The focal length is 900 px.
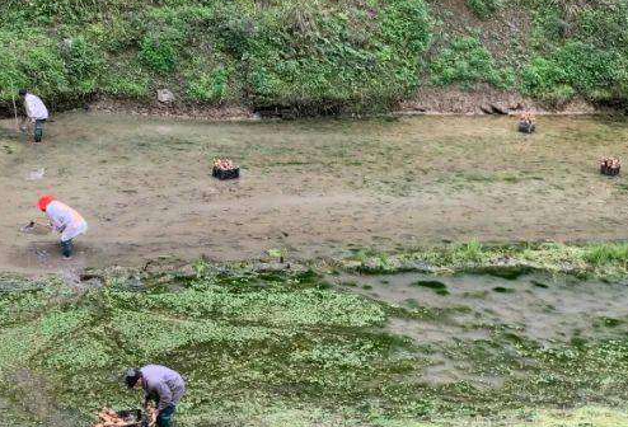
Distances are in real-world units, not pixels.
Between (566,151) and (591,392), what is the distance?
970cm

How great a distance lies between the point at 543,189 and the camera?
58.5 ft

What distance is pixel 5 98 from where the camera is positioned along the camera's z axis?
18.4m

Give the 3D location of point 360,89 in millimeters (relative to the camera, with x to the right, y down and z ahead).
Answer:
(1063, -2913, 21633)

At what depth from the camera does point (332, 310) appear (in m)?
12.7

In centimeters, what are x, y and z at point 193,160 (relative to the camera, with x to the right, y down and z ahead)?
(-235, -102, 1743)

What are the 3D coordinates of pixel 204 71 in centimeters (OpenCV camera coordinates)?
(-255, -324, 2067)

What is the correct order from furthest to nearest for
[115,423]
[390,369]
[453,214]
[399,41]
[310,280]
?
[399,41] → [453,214] → [310,280] → [390,369] → [115,423]

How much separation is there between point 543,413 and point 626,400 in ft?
4.06

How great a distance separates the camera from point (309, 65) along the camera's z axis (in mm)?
21449

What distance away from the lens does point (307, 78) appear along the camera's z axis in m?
21.3

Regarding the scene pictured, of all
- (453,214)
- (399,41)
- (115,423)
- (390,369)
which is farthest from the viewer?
(399,41)

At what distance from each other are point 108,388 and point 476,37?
53.1 ft

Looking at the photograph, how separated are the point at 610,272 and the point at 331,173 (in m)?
5.48

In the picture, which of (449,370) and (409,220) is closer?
(449,370)

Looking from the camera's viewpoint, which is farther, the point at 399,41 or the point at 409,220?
the point at 399,41

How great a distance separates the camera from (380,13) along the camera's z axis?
22981 mm

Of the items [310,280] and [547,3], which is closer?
[310,280]

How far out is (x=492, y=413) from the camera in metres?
10.7

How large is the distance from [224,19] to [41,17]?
4222 millimetres

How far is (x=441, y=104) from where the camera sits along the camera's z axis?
22407 millimetres

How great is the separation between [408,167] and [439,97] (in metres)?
4.67

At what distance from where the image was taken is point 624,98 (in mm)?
23805
